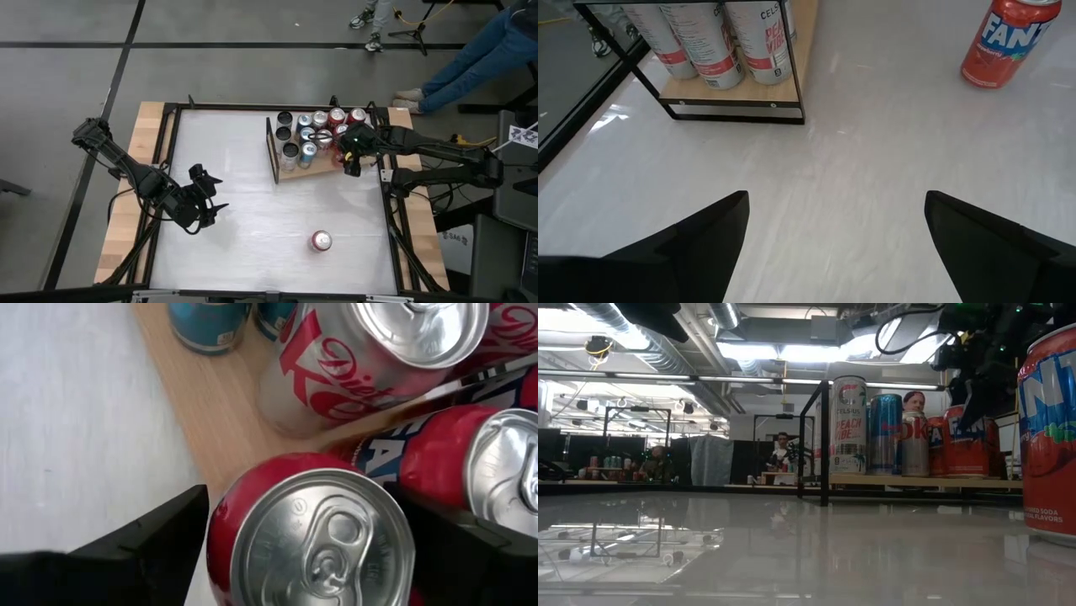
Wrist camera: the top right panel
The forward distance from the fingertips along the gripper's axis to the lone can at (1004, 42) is 0.238m.
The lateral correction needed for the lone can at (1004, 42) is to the right.
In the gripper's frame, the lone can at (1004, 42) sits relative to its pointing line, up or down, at 0.070m up.
